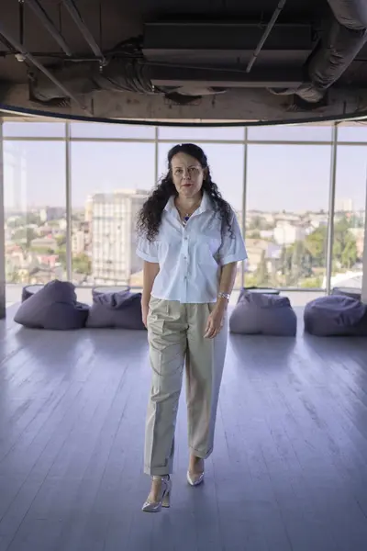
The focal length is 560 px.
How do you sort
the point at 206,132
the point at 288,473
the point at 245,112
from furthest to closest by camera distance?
the point at 206,132 > the point at 245,112 > the point at 288,473

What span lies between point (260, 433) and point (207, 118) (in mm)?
5527

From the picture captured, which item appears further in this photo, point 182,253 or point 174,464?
point 174,464

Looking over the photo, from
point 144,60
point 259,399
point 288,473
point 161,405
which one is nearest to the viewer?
point 161,405

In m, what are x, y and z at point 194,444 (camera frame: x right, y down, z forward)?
(0.05, 0.84, 2.76)

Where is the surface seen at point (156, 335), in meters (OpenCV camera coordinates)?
(-0.12, 0.27, 2.53)

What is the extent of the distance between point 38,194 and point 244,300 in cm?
631

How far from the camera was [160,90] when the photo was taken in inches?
250

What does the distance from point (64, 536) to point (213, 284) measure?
4.14ft

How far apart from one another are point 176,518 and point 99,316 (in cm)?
461

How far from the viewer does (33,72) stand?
6.87m

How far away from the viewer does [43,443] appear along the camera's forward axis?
3357mm

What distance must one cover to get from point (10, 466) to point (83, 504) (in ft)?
2.07

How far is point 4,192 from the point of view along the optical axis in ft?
25.3

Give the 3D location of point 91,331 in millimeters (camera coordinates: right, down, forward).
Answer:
(-1117, 684, 6730)

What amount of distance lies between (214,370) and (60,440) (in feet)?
4.38

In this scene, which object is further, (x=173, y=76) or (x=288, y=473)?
(x=173, y=76)

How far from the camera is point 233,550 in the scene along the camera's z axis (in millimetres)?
2271

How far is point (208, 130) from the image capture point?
11133mm

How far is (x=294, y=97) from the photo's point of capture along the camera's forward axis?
25.0 feet

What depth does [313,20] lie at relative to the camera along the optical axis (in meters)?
5.27

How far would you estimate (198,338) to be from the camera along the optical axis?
2529mm

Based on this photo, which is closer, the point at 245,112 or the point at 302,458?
the point at 302,458
